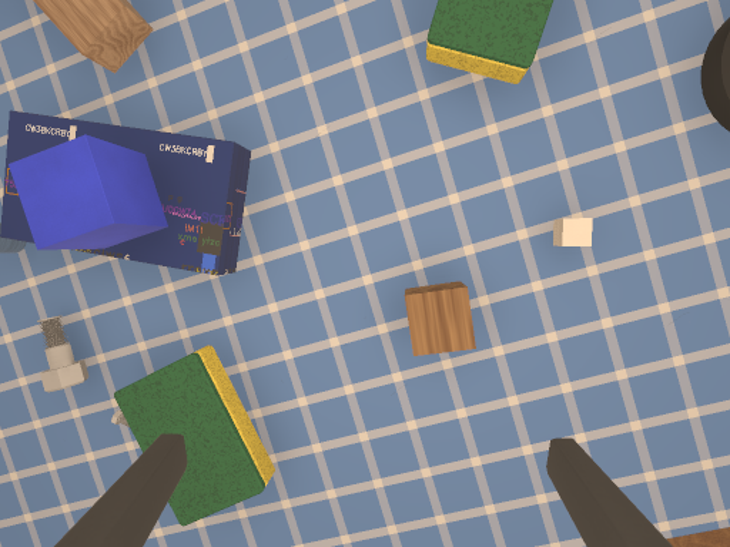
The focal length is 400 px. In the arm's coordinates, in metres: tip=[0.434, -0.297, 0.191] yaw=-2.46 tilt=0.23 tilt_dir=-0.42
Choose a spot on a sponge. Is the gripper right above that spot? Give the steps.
Sponge: pixel (207, 429)
Going straight down, the gripper lands at: (396, 315)
Error right in the image ≈ -0.128 m
Error up in the image ≈ -0.079 m
Image right, in the arm's axes = (cos(yaw), sin(yaw)) = (cos(-2.46), sin(-2.46)) = (-0.777, -0.630)
Image up, in the arm's axes = (-sin(yaw), cos(yaw)) = (0.630, -0.777)
Move = error right × image right + error up × image up = -0.128 × (-0.777, -0.630) + (-0.079) × (0.630, -0.777) = (0.050, 0.142) m
Target = tip + move = (0.434, -0.297) + (0.050, 0.142) = (0.484, -0.155) m
Distance to move = √(0.050² + 0.142²) = 0.151 m
Lined up (within 0.02 m)? 0.151 ≥ 0.02, so no
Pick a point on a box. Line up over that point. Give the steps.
Box: pixel (181, 183)
Going straight down, the gripper lands at: (396, 315)
Error right in the image ≈ -0.141 m
Error up in the image ≈ 0.090 m
Image right, in the arm's axes = (cos(yaw), sin(yaw)) = (cos(-2.46), sin(-2.46)) = (-0.777, -0.630)
Image up, in the arm's axes = (-sin(yaw), cos(yaw)) = (0.630, -0.777)
Move = error right × image right + error up × image up = -0.141 × (-0.777, -0.630) + 0.090 × (0.630, -0.777) = (0.166, 0.019) m
Target = tip + move = (0.434, -0.297) + (0.166, 0.019) = (0.600, -0.278) m
Distance to move = √(0.166² + 0.019²) = 0.167 m
Lined up already (within 0.02 m)? 0.167 ≥ 0.02, so no
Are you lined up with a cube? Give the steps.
Cube: pixel (439, 318)
Going straight down, the gripper lands at: (396, 315)
Error right in the image ≈ 0.028 m
Error up in the image ≈ 0.006 m
Image right, in the arm's axes = (cos(yaw), sin(yaw)) = (cos(-2.46), sin(-2.46)) = (-0.777, -0.630)
Image up, in the arm's axes = (-sin(yaw), cos(yaw)) = (0.630, -0.777)
Move = error right × image right + error up × image up = 0.028 × (-0.777, -0.630) + 0.006 × (0.630, -0.777) = (-0.018, -0.022) m
Target = tip + move = (0.434, -0.297) + (-0.018, -0.022) = (0.416, -0.319) m
Distance to move = √((-0.018)² + (-0.022)²) = 0.028 m
Lined up (within 0.02 m)? 0.028 ≥ 0.02, so no
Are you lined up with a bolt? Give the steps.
Bolt: pixel (119, 418)
Going straight down, the gripper lands at: (396, 315)
Error right in the image ≈ -0.210 m
Error up in the image ≈ -0.084 m
Image right, in the arm's axes = (cos(yaw), sin(yaw)) = (cos(-2.46), sin(-2.46)) = (-0.777, -0.630)
Image up, in the arm's axes = (-sin(yaw), cos(yaw)) = (0.630, -0.777)
Move = error right × image right + error up × image up = -0.210 × (-0.777, -0.630) + (-0.084) × (0.630, -0.777) = (0.110, 0.198) m
Target = tip + move = (0.434, -0.297) + (0.110, 0.198) = (0.544, -0.099) m
Distance to move = √(0.110² + 0.198²) = 0.227 m
Lined up (within 0.02 m)? 0.227 ≥ 0.02, so no
